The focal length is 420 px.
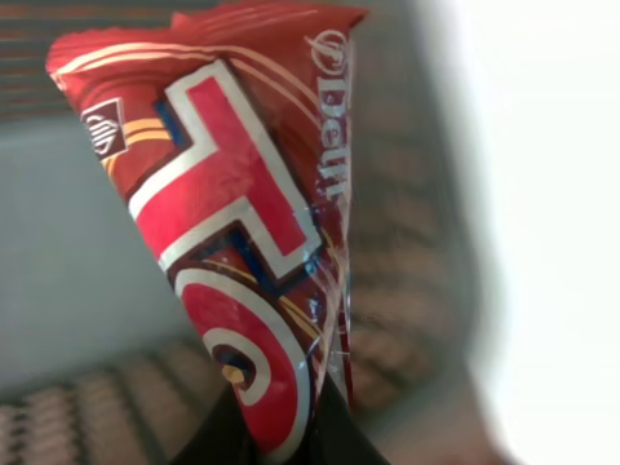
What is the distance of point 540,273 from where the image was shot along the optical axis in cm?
44.8

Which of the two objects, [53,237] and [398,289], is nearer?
[398,289]

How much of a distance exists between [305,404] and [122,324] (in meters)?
0.361

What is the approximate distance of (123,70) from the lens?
66mm

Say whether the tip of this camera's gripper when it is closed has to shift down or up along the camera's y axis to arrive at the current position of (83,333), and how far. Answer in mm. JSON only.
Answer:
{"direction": "down", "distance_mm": 58}

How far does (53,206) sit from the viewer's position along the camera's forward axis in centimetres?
35.4

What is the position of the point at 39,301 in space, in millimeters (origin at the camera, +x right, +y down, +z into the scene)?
(-237, 61, 345)

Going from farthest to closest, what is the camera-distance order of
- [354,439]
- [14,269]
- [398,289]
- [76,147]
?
[76,147] → [14,269] → [398,289] → [354,439]

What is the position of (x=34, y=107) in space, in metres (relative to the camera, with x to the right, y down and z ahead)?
(-0.216, -0.098, 0.308)

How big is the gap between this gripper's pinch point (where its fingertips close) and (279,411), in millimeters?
31

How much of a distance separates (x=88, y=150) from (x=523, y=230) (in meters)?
0.432

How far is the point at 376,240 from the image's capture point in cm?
31.7

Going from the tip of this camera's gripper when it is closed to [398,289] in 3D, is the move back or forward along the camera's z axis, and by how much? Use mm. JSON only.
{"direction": "forward", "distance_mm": 219}

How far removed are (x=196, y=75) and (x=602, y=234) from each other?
0.450 m

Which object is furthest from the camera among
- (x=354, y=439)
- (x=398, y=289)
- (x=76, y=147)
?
(x=76, y=147)

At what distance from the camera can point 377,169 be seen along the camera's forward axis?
306 millimetres

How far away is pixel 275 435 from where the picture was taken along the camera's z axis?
65 millimetres

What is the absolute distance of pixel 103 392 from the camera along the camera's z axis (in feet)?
1.115

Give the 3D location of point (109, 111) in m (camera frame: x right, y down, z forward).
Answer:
(-0.033, -0.020, 0.066)

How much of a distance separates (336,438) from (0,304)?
379 millimetres

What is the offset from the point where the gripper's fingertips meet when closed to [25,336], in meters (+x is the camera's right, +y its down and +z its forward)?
(-0.235, 0.056, 0.243)

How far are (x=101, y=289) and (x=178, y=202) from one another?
1.180ft

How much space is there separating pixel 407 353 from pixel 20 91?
33.1 centimetres

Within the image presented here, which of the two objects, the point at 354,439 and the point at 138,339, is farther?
the point at 138,339

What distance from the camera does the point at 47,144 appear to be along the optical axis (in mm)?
350

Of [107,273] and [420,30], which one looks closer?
[420,30]

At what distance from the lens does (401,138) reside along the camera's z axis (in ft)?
0.967
